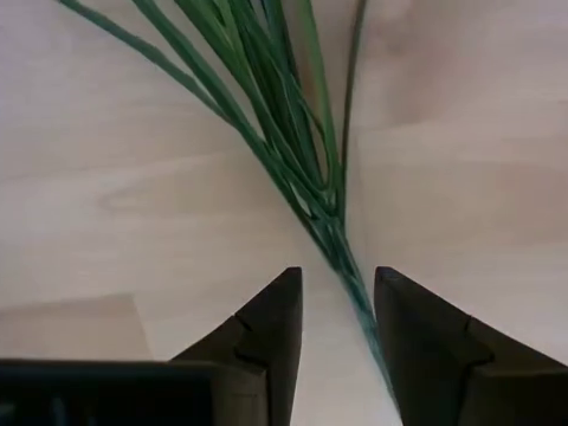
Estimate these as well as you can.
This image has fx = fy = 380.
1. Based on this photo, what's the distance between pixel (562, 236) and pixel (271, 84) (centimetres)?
About 11.7 cm apart.
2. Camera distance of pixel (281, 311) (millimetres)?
75 mm.
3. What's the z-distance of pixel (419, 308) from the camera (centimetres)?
Somewhere near 7.6 cm.
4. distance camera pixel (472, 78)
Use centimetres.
12.1 cm, roughly.
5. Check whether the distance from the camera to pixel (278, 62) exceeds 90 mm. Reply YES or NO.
YES
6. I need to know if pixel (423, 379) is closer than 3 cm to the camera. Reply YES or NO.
NO
